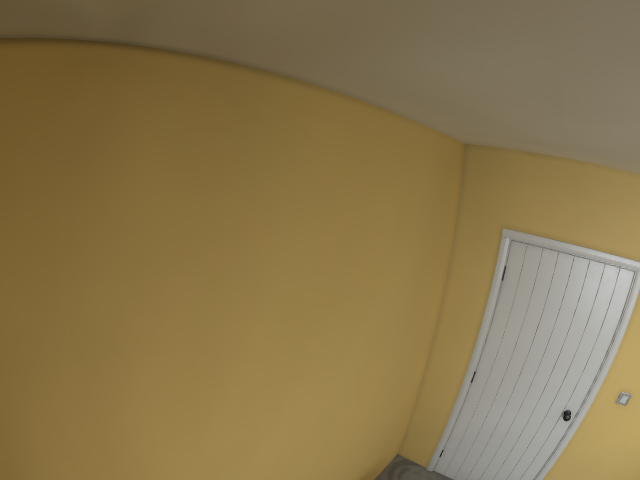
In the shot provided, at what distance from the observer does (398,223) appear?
123.7 centimetres

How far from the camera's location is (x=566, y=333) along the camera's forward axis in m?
1.449

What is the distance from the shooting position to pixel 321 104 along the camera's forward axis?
0.775 metres

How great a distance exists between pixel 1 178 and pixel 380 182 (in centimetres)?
101.8

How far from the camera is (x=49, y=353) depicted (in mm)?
395

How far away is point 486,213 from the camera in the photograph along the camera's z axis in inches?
67.53

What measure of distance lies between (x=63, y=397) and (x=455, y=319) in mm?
2028

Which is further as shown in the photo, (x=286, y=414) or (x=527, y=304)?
(x=527, y=304)

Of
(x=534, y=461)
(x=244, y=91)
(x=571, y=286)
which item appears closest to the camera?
(x=244, y=91)

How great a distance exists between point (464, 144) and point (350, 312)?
4.144 feet

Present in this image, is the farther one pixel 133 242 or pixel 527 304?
pixel 527 304

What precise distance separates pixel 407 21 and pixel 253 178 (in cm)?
44.6

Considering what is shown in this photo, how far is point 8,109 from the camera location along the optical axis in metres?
0.284

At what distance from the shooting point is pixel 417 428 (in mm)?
2194

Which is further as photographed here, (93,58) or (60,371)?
(60,371)

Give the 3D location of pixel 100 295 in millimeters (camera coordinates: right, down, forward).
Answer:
(-375, 95, 464)

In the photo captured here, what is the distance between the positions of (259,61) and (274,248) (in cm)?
42.0

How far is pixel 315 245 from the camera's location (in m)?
0.879

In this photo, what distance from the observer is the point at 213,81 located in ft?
1.776

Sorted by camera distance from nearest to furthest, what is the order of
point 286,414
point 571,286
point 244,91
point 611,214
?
point 244,91 → point 286,414 → point 611,214 → point 571,286

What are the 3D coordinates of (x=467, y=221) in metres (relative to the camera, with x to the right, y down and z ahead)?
(0.877, -0.110, 1.800)

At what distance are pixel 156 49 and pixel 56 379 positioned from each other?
602 millimetres

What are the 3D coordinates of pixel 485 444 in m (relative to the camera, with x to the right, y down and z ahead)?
(1.197, 1.479, 1.821)
